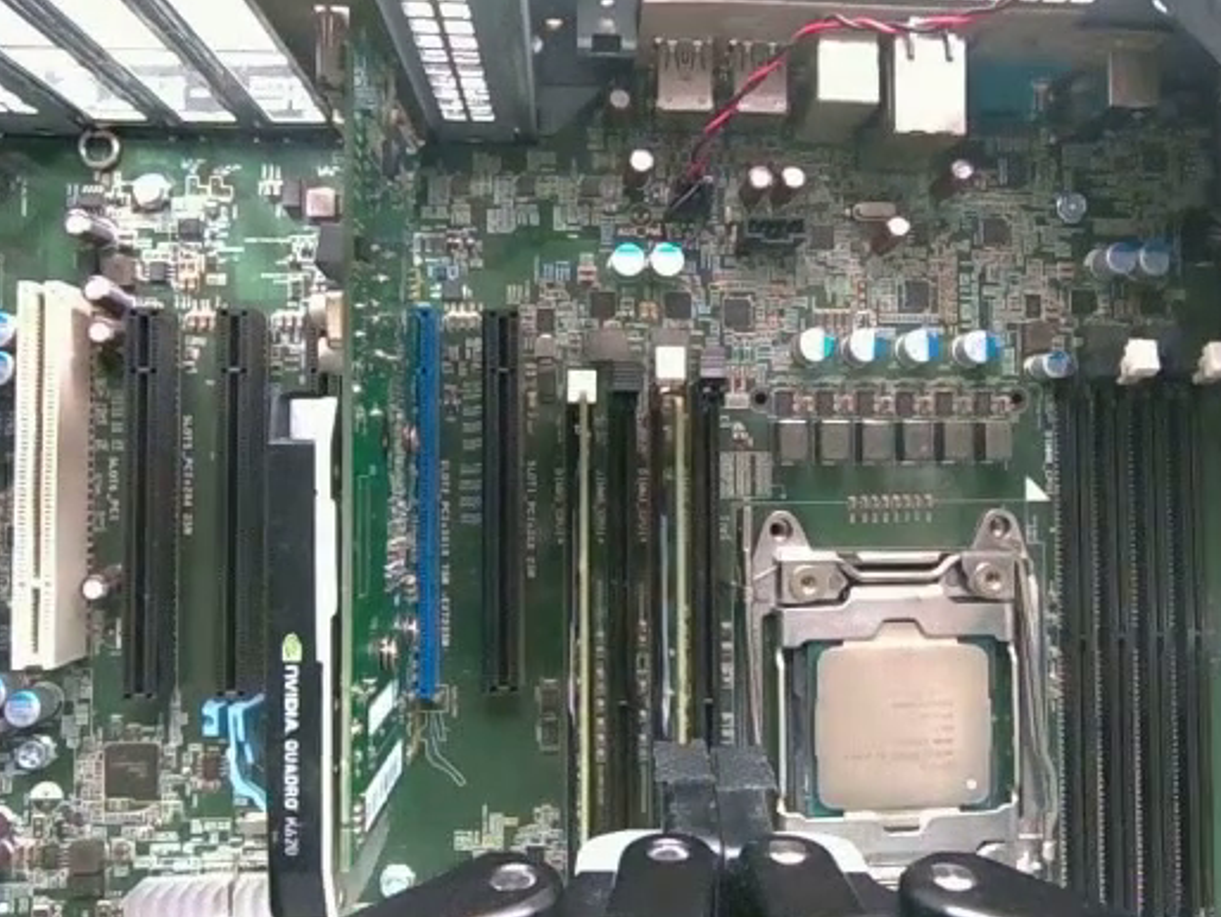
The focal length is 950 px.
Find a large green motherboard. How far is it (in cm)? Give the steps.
Pixel: (602, 450)
Edges: (70, 519), (1189, 507)
Apparent span = √((1189 - 70)² + (519 - 507)²) = 1119 px
True span ≈ 27.2 cm
Depth = focal length × true span / apparent span = 950 × 27.2 / 1119 = 23.1 cm
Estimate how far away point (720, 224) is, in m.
0.23
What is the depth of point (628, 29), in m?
0.21
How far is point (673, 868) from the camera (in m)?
0.11
